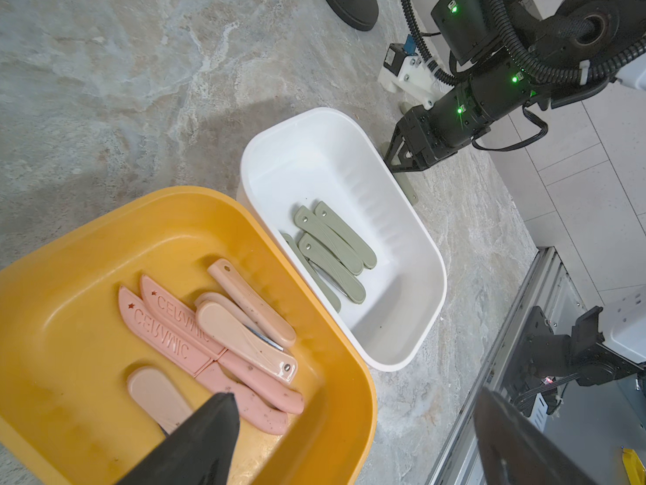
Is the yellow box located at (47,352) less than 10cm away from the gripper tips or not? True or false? false
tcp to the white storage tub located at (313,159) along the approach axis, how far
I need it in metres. 0.289
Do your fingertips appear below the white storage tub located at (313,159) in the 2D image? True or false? true
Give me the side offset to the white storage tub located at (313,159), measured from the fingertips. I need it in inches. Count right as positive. -2.3
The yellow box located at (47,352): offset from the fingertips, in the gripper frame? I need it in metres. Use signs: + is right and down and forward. -0.201, 0.061, 0.073
